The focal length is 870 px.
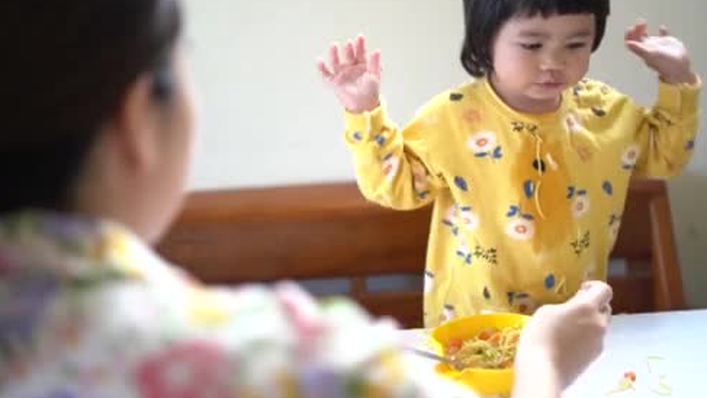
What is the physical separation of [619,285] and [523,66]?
690mm

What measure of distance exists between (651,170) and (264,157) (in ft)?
2.51

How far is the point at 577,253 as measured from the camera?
127 centimetres

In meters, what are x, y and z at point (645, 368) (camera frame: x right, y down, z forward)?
(0.39, 0.22, 1.16)

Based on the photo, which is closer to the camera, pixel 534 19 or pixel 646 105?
pixel 534 19

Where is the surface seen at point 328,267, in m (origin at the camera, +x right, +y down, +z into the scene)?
(-0.05, 0.13, 1.69)

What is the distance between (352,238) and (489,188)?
18.5 inches

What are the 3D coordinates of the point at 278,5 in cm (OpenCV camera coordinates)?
(-14, -37, 165)

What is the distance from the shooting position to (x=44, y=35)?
1.47 feet

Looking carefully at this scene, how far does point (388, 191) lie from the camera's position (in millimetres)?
1233

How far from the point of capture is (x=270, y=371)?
0.45m

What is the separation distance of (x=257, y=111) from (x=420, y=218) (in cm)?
39

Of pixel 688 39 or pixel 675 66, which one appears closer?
pixel 675 66

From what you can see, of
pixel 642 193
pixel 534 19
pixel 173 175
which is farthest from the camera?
pixel 642 193

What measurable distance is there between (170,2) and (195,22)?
46.5 inches

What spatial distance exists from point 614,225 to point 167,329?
3.30ft

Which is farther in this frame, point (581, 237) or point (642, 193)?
point (642, 193)

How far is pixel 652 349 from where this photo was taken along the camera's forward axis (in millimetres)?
1203

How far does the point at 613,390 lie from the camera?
1103 millimetres

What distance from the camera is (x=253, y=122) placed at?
1.73 m

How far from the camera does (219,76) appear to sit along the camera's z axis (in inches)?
66.9

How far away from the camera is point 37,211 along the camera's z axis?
18.5 inches

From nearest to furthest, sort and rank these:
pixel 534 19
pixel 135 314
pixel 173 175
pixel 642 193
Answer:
pixel 135 314, pixel 173 175, pixel 534 19, pixel 642 193
